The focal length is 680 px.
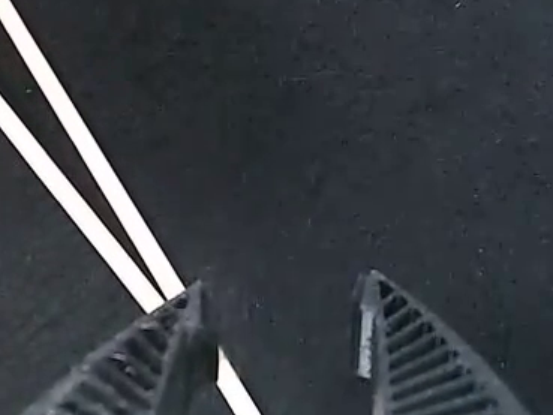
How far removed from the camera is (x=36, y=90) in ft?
0.671

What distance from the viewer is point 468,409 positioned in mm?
97

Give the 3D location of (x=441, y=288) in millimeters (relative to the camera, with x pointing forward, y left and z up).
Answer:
(197, -48, -23)

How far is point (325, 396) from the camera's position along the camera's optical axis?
183mm

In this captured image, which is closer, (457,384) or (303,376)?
(457,384)

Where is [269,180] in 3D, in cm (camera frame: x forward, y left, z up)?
(20.3, 0.2, 0.8)

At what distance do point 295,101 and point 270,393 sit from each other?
0.089 metres

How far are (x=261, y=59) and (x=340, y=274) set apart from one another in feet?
0.242

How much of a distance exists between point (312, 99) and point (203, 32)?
41 millimetres

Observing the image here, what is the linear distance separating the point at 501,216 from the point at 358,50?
69 millimetres

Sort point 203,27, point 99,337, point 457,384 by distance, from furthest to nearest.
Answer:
point 203,27 > point 99,337 > point 457,384

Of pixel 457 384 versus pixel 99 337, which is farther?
pixel 99 337

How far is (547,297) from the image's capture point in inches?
7.86

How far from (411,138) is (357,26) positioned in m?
0.043

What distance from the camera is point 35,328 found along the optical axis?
0.594 ft

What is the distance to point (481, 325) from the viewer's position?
19.4 cm

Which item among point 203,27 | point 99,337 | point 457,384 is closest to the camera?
point 457,384

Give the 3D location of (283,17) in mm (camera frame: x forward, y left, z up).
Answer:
(223, -2, 62)

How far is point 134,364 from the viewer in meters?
0.107

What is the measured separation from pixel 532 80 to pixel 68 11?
0.151 m

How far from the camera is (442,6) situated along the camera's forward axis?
0.231 m

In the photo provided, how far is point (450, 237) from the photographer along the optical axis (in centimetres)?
20.2

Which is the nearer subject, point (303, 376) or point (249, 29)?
point (303, 376)
